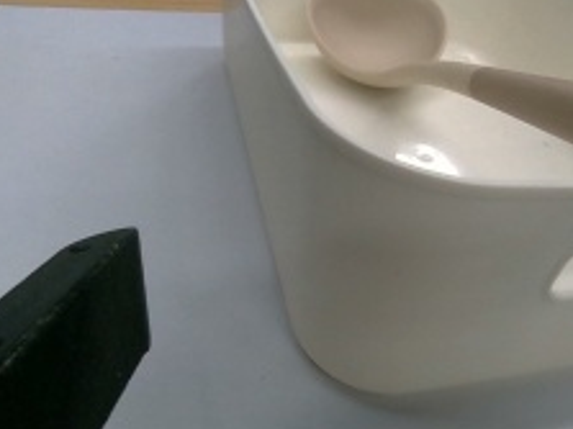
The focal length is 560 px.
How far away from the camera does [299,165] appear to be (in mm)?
146

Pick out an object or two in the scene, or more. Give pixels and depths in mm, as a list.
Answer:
- tub (399, 283): 137 mm

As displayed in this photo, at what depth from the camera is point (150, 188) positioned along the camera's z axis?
24.7cm

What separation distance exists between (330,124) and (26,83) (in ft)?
0.76

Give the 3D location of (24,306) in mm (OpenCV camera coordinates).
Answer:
(-32, 12, 72)

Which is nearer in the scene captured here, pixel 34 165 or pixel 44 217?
pixel 44 217

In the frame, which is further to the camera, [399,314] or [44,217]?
[44,217]

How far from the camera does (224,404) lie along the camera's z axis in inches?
6.85

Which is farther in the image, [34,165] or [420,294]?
[34,165]

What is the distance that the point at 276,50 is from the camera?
14.9 cm

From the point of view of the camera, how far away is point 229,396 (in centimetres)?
17.6

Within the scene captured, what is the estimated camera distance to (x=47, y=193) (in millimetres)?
237

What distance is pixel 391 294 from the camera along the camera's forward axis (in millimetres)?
140

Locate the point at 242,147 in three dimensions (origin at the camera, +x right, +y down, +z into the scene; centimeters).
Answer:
(-2.1, -3.3, 27.6)

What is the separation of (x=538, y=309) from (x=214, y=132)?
184 millimetres

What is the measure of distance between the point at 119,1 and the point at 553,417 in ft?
1.33

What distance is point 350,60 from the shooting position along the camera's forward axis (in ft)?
1.07

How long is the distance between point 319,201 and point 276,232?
0.195 feet
